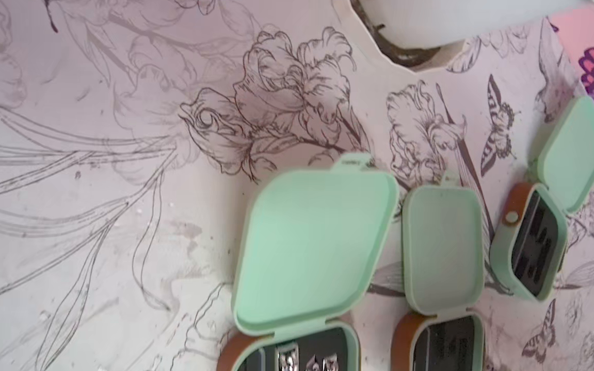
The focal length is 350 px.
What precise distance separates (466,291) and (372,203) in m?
0.193

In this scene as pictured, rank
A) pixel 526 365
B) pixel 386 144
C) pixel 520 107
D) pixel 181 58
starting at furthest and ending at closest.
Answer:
1. pixel 526 365
2. pixel 520 107
3. pixel 386 144
4. pixel 181 58

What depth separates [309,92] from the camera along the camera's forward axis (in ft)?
0.848

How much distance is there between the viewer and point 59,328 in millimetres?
177

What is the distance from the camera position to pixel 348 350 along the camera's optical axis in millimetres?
269

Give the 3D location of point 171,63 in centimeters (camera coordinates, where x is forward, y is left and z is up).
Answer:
(20.6, 7.6, 6.8)

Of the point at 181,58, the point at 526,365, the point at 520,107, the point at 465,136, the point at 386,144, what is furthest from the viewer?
the point at 526,365

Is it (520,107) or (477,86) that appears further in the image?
(520,107)

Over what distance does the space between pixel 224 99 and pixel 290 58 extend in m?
0.059

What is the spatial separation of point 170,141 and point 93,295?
0.093 m

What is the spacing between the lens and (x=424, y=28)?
0.263 metres

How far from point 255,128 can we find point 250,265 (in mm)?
88

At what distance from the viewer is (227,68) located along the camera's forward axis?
0.224 m

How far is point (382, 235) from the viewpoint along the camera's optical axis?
242 mm

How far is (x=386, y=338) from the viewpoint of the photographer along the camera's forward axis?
12.13 inches

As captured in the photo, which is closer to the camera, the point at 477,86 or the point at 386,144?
the point at 386,144

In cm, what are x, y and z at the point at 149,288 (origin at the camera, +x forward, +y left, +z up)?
(20.2, 8.9, -5.8)

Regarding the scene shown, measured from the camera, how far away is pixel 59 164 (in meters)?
0.177

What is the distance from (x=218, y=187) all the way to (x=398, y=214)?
16.8 cm

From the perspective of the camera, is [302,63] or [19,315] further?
[302,63]

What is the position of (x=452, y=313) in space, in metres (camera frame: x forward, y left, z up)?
(0.328, -0.144, -0.112)

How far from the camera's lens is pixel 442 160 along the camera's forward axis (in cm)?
33.9

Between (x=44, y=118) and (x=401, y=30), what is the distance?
0.244 metres
